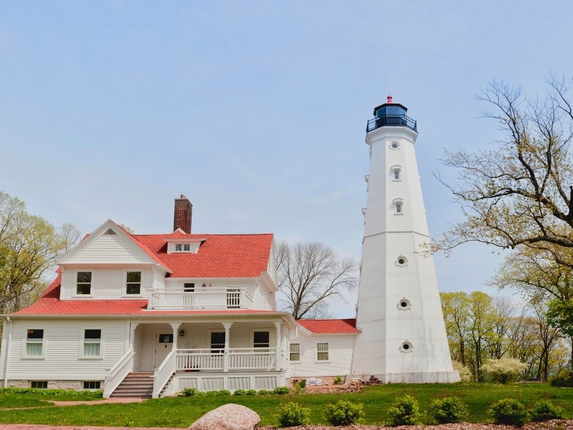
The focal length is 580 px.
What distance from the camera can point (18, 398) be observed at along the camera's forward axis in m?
19.2

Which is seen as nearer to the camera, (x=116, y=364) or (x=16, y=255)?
(x=116, y=364)

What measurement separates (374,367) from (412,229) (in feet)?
24.6

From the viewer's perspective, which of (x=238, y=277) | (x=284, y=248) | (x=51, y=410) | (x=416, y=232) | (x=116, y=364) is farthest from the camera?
(x=284, y=248)

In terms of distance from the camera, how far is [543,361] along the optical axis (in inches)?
2075

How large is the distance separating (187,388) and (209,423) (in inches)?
436

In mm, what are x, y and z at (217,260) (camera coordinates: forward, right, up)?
(27433, -3283, -2138)

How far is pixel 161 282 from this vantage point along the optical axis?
2613cm

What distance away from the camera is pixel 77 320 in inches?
926

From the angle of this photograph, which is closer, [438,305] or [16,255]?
[438,305]

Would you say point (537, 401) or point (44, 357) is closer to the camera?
point (537, 401)

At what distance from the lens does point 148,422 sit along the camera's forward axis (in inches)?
560

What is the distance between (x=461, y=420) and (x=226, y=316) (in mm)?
11332

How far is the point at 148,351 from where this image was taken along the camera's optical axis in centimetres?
2457

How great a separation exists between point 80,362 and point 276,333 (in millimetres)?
8037

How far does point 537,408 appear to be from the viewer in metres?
13.1

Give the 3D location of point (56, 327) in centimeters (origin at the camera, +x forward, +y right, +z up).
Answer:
(2351, -931, -453)

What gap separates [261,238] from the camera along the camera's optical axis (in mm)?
29705

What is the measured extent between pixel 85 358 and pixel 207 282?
6.04 meters

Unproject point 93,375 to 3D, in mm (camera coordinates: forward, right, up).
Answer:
(23095, -7687, -6384)

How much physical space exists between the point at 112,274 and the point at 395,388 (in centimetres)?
1314

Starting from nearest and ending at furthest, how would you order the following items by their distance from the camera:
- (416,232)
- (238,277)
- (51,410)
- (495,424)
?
(495,424)
(51,410)
(238,277)
(416,232)

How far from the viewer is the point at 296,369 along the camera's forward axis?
31.1 m
